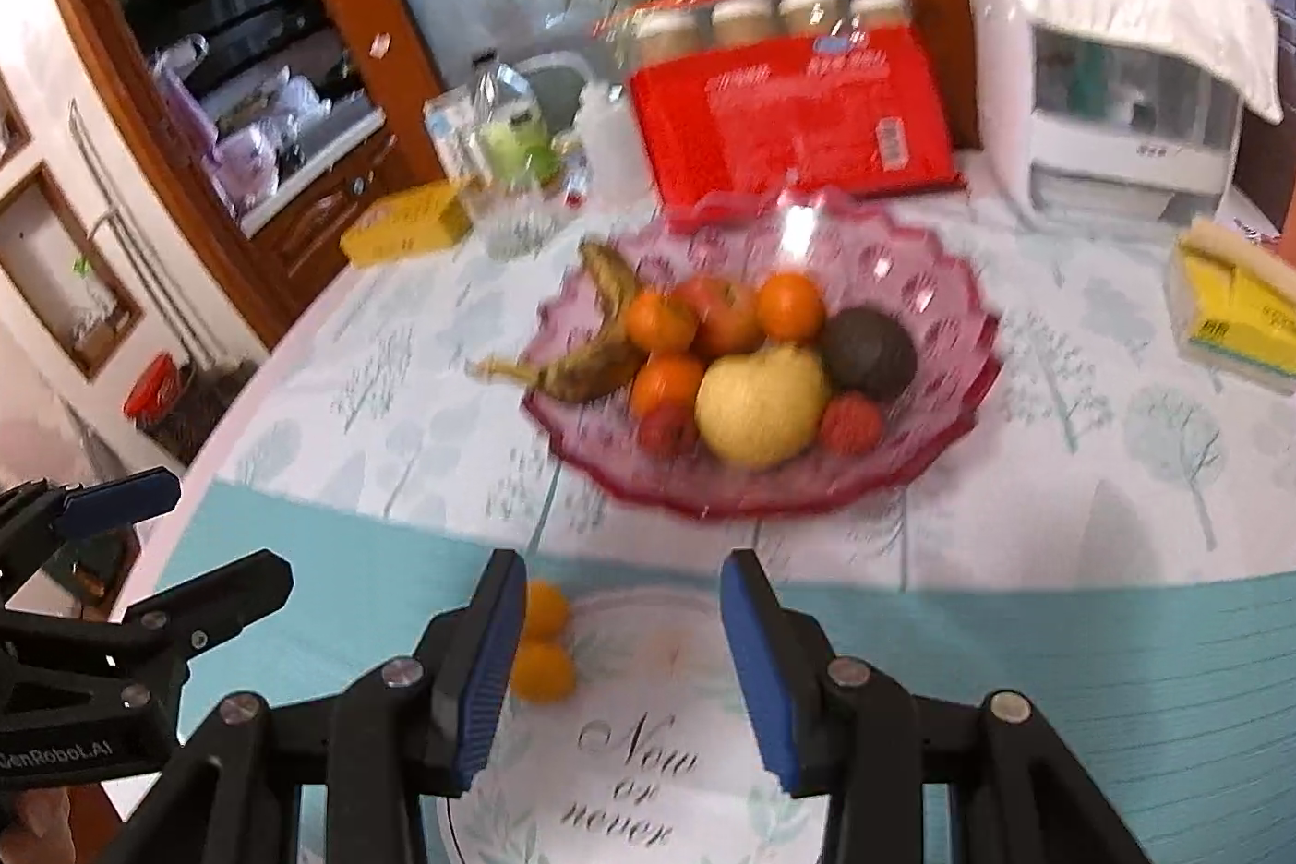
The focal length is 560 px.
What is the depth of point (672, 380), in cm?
31.3
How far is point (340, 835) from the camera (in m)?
0.045
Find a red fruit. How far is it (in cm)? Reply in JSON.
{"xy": [853, 425], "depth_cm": 26.5}
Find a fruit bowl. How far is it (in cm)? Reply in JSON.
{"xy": [863, 258], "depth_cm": 35.2}
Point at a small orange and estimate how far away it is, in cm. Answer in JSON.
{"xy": [792, 308], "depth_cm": 30.2}
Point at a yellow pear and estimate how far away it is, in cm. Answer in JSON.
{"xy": [761, 403], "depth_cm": 27.3}
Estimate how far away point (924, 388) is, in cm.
27.6
